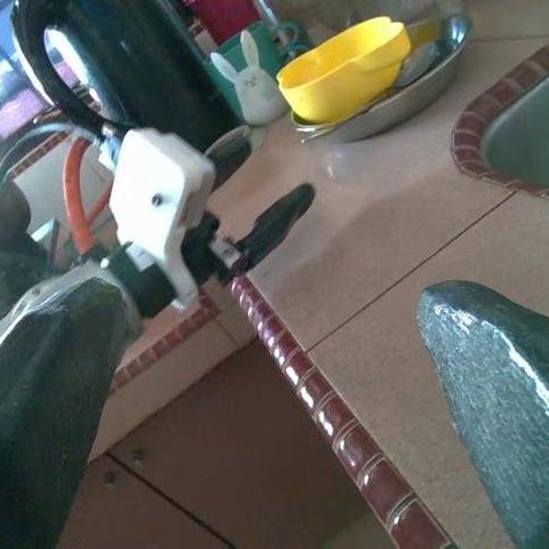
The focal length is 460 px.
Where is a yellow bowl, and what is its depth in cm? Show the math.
Pixel: (328, 85)
Edge pixels: (291, 106), (408, 39)
Apparent size = √((408 − 291)² + (106 − 39)²) = 135 px
Real size ≈ 10.3 cm
Distance from the camera = focal length × real size / apparent size = 460 × 10.3 / 135 = 35.1 cm
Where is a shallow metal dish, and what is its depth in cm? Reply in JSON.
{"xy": [447, 31], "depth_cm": 36.4}
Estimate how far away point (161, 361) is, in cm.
52.6
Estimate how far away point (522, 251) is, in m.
0.20
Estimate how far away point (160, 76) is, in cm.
54.4
